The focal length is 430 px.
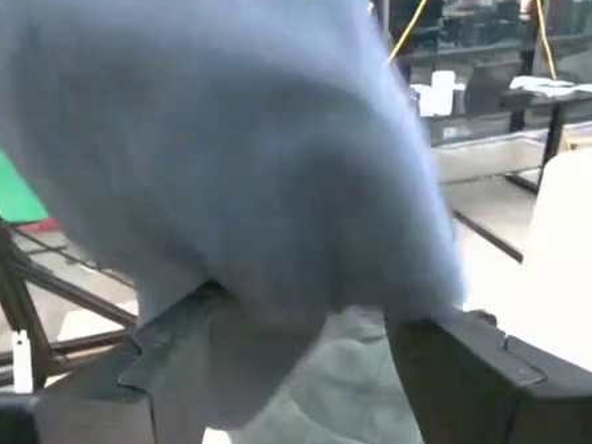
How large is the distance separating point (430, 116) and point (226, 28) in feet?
8.249

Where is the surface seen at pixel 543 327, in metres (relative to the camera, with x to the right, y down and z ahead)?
(0.200, 0.086, 0.360)

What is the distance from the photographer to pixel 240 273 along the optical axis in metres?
0.094

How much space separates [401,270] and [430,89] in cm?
251.9

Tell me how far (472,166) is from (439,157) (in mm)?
324

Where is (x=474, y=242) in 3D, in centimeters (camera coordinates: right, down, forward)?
(108.2, 12.6, 269.4)

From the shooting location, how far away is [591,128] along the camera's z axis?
379.8 centimetres

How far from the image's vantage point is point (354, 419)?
0.388 m

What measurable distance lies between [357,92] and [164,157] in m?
0.040

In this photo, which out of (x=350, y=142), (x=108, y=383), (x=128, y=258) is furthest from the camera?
(x=128, y=258)

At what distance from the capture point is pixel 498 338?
0.244ft

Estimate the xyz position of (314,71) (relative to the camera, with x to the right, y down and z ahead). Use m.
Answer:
(0.003, -0.027, 0.078)

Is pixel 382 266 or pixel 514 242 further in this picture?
pixel 514 242

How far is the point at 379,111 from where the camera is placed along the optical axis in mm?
80

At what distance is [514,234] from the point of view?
109.03 inches

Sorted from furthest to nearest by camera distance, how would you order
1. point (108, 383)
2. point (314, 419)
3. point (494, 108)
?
1. point (494, 108)
2. point (314, 419)
3. point (108, 383)

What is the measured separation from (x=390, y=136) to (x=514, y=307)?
1.271 ft

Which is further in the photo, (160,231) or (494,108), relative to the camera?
(494,108)

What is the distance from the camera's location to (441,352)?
7.9cm

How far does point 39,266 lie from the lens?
664 millimetres

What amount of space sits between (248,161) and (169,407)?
4.6 centimetres

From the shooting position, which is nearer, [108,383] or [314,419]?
[108,383]

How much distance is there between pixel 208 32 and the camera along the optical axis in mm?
76
